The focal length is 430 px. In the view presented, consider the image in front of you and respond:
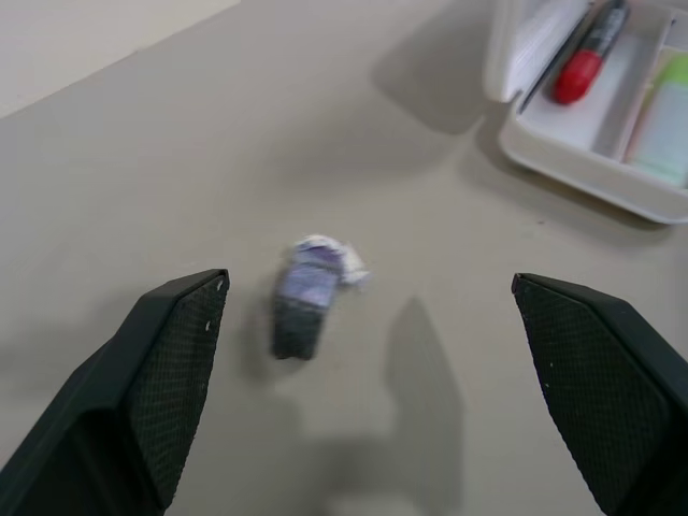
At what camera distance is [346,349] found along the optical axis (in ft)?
0.412

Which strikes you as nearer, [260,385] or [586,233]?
[260,385]

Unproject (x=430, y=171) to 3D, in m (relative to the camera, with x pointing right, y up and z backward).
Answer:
(0.037, 0.037, -0.177)

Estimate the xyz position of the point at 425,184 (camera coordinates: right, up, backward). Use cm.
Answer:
(3.3, 3.1, -17.2)

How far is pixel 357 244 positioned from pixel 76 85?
0.166m

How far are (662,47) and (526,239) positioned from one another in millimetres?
150

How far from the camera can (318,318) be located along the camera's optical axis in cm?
11.2

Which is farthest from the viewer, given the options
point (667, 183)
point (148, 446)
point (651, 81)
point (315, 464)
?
point (651, 81)

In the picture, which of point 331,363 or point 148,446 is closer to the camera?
point 148,446

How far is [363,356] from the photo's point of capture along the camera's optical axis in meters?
0.122

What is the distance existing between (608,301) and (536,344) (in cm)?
2.1

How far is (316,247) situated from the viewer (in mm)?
127

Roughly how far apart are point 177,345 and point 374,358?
6.4 centimetres

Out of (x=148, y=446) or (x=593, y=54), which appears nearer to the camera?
(x=148, y=446)

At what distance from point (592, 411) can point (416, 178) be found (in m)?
0.120

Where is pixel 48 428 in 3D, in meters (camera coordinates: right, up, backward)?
(-0.039, -0.022, -0.054)

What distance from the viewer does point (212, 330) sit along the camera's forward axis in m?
0.092

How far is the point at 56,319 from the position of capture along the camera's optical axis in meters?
0.125

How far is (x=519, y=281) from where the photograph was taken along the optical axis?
0.101 metres

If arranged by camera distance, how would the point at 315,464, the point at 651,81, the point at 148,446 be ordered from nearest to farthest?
the point at 148,446 < the point at 315,464 < the point at 651,81

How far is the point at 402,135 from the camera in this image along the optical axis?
189 millimetres

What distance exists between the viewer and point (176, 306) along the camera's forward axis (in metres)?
0.073

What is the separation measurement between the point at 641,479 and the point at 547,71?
7.79 inches
